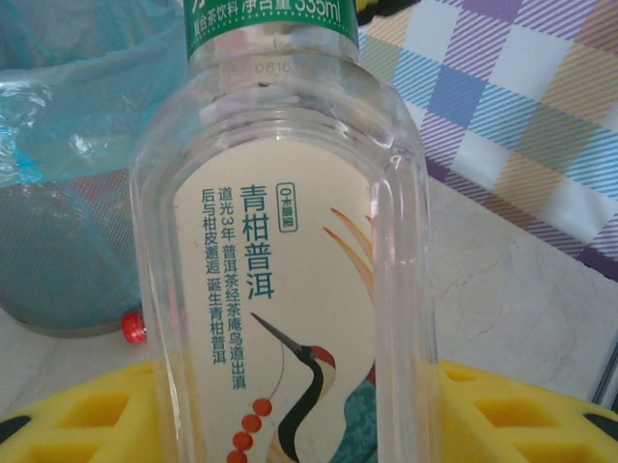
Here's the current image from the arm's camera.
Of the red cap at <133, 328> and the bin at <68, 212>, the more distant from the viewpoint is the red cap.
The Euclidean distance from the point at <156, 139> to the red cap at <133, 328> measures 36 centimeters.
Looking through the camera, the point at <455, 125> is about 70 centimeters away.
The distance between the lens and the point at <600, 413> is 6 centimeters.
